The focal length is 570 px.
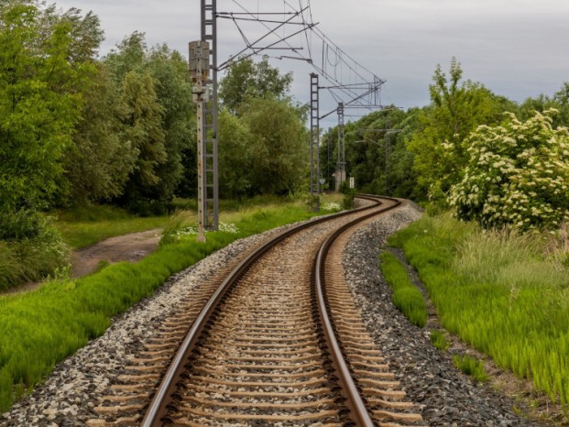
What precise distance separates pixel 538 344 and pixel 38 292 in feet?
29.3

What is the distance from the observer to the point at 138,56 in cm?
4086

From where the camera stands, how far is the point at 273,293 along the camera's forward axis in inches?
428

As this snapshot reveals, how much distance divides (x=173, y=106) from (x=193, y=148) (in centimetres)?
501

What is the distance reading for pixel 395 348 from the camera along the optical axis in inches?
290

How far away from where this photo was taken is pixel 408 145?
3103 centimetres

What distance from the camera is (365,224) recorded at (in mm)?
26028

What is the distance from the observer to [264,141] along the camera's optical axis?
142ft

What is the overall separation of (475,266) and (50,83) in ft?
46.8

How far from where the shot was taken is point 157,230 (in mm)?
26176

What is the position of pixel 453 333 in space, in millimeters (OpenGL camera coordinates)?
(2518, -1800, -8487)

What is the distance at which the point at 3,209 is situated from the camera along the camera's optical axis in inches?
640

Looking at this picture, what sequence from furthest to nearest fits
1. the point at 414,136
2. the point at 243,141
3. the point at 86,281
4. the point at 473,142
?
the point at 243,141
the point at 414,136
the point at 473,142
the point at 86,281

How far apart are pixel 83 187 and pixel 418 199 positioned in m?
35.2

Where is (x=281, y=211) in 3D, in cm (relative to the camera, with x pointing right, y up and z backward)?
(-16, 14, -3350)

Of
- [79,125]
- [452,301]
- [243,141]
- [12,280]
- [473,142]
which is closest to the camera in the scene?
[452,301]

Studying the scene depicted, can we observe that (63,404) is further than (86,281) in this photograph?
No

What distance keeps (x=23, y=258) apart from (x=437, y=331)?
11571 mm

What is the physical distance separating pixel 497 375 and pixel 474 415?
61.3 inches

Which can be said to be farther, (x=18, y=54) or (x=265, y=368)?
(x=18, y=54)

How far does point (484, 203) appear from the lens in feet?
52.8

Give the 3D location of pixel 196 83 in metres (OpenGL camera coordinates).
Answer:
(-2.62, 3.86, -16.87)

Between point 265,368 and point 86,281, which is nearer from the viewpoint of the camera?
point 265,368
